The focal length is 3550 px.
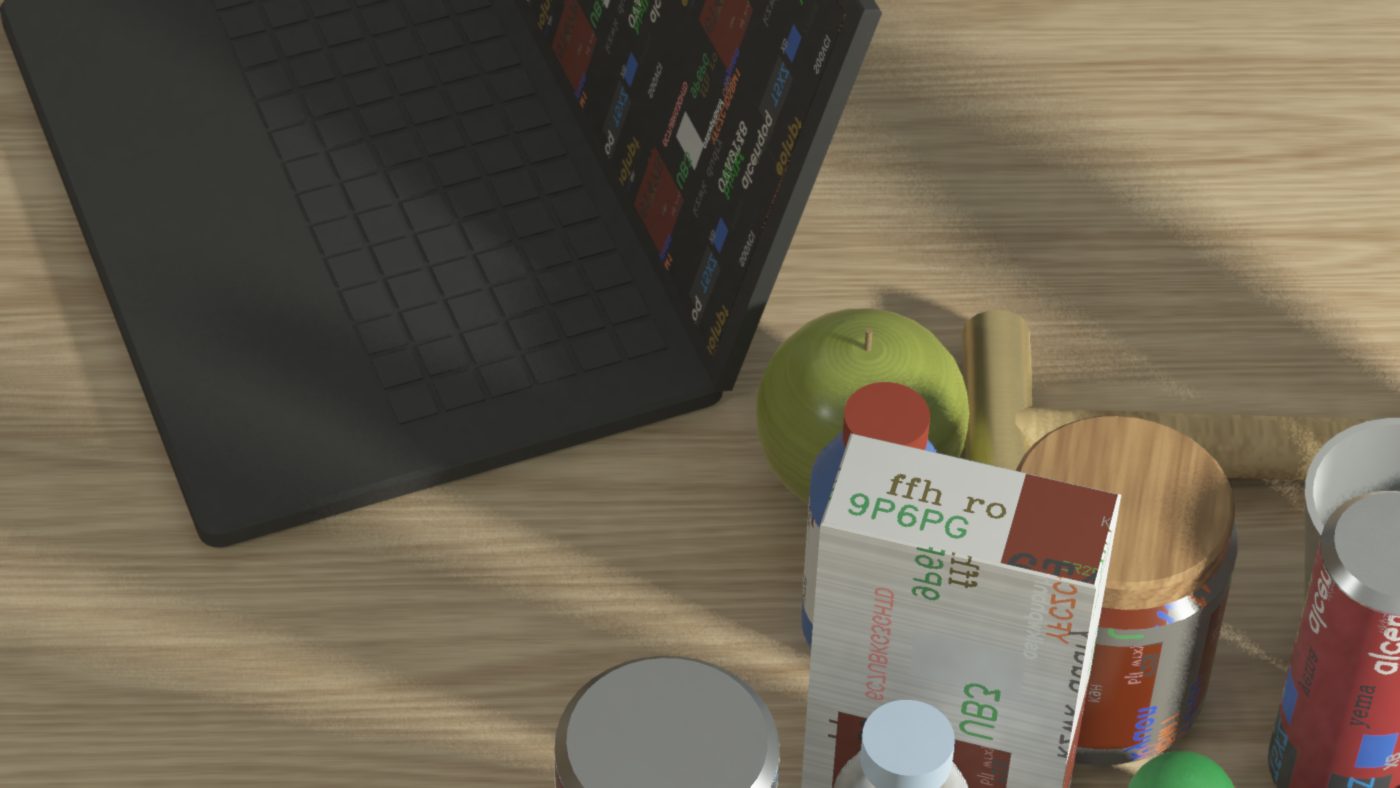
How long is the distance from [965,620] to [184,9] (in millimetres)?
534

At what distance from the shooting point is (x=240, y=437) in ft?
4.490

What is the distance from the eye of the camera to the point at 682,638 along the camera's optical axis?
132.5 cm

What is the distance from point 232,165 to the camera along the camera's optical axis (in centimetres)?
146.3

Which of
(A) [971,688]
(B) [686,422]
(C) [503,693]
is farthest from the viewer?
(B) [686,422]

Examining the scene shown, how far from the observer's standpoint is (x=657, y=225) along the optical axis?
142.2cm

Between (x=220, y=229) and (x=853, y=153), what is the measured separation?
26.6cm

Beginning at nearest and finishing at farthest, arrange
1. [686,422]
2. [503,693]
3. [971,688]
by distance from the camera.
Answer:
1. [971,688]
2. [503,693]
3. [686,422]

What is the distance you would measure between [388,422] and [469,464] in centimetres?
3.7

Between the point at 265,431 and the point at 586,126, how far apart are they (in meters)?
0.203

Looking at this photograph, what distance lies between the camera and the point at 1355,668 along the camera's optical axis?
1204mm

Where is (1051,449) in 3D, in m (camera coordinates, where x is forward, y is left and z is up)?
(1.247, -0.124, -0.020)

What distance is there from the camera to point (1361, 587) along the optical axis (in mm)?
1179

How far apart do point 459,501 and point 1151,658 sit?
285 millimetres

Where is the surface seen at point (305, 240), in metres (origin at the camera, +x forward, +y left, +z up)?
(1.436, 0.160, 0.062)

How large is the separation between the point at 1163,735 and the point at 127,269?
0.456 m

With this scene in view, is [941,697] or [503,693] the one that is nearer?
[941,697]

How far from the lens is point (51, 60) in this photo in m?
1.500

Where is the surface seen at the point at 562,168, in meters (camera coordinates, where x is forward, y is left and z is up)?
(1.464, 0.057, 0.093)

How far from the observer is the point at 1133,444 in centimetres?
125.0

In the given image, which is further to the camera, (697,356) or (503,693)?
(697,356)

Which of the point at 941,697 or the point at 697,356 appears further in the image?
the point at 697,356

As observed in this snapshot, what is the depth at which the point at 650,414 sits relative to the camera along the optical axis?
1.385m
